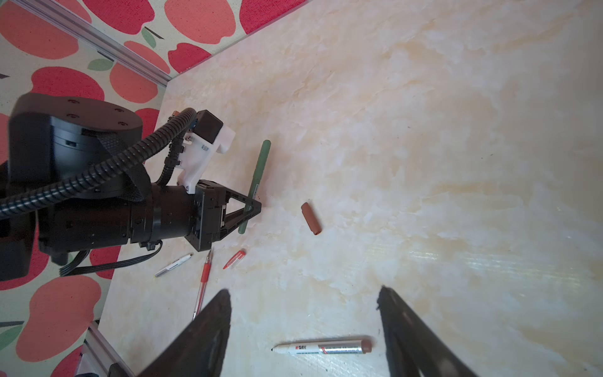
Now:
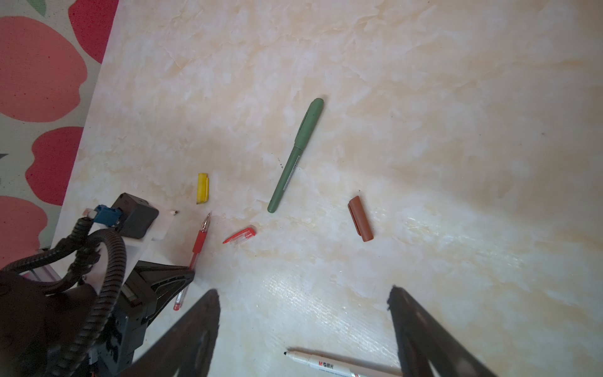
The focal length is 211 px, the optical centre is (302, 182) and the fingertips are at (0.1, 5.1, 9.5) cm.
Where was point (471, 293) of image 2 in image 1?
[391, 252]
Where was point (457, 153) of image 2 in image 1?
[363, 154]
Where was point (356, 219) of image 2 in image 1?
[308, 220]
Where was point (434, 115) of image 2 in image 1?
[345, 135]
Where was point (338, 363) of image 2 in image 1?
[310, 344]
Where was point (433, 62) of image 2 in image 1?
[339, 104]
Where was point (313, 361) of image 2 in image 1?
[291, 348]
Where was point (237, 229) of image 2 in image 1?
[233, 255]
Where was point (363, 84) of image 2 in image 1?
[302, 128]
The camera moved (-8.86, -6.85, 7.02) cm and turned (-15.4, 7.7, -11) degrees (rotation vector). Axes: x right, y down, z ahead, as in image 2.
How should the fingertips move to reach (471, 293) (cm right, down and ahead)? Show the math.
Match in image 1: (391, 252)
Lens distortion: small
Corrected for the turn = (391, 252) rotated by (15.4, -7.7, 11) degrees = (347, 203)
Shift in x = 347 - 471 = -124 px
Pixels from centre = 347 - 302 = 45 px
Depth = (focal length · move right - pixels from centre · move ahead) / shift = (211 · (-8.86) - 45 · 7.02) / (-124) = (-1869.46 - 315.9) / (-124) = -2185.36 / (-124) = 17.6 cm
Right of the camera ≈ 14.0 cm
Down from the camera ≈ 8.7 cm
From the fingertips = (right, down, depth) - fingertips = (14.0, 8.7, 17.6) - (0.1, 5.1, 9.5) = (13.9, 3.6, 8.1) cm
Between the fingers? no
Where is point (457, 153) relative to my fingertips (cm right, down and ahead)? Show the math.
Match in image 1: (363, 154)
Lens distortion: small
Corrected for the turn = (363, 154) rotated by (15.4, -7.7, 11) degrees = (346, 105)
Shift in x = 346 - 457 = -111 px
Pixels from centre = 346 - 302 = 44 px
Depth = (focal length · move right - pixels from centre · move ahead) / shift = (211 · (-8.86) - 44 · 7.02) / (-111) = (-1869.46 - 308.88) / (-111) = -2178.34 / (-111) = 19.6 cm
Right of the camera ≈ 14.4 cm
Down from the camera ≈ -2.5 cm
From the fingertips = (right, down, depth) - fingertips = (14.4, -2.5, 19.6) - (0.1, 5.1, 9.5) = (14.3, -7.6, 10.1) cm
Between the fingers? no
